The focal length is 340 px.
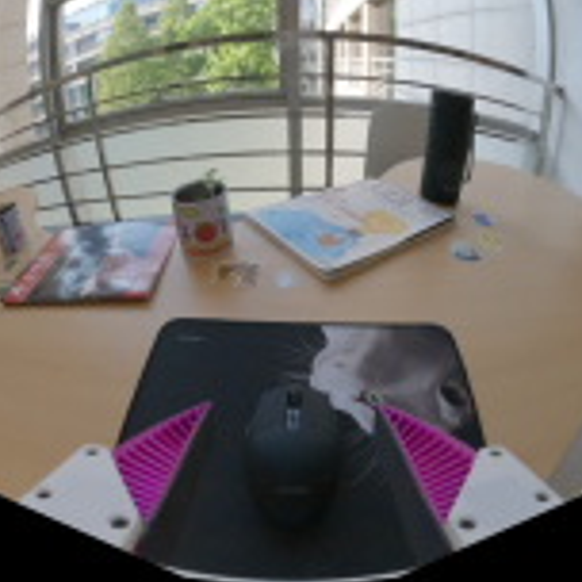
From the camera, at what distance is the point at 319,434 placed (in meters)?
0.198

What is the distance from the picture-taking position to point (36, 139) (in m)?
1.612

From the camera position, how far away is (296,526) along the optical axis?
182mm

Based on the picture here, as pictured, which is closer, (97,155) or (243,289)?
(243,289)

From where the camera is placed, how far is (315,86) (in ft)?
4.731

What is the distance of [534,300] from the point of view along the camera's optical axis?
1.156 feet

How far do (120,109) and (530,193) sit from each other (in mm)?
1964

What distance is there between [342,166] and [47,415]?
1701mm

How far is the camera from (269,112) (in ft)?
5.050

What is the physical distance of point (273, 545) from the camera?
172 mm

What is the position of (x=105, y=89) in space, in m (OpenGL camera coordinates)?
(-1.063, 1.143, -1.426)

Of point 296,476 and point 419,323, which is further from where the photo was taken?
point 419,323

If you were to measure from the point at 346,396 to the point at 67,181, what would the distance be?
230.1 cm

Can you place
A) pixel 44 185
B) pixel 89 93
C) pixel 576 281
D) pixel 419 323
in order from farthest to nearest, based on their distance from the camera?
pixel 44 185 > pixel 89 93 > pixel 576 281 > pixel 419 323

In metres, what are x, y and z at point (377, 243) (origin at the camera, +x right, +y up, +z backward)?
(0.115, 0.064, -0.433)

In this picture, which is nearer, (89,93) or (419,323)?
(419,323)

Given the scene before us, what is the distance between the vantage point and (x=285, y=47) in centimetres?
132.1

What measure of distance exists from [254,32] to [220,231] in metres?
1.447

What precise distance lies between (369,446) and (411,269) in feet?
0.804

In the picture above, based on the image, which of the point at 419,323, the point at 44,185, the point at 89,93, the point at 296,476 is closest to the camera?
the point at 296,476

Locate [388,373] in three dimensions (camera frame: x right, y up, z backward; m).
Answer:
(0.086, -0.073, -0.283)

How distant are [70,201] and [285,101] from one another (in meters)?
1.544

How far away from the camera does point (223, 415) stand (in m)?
0.254
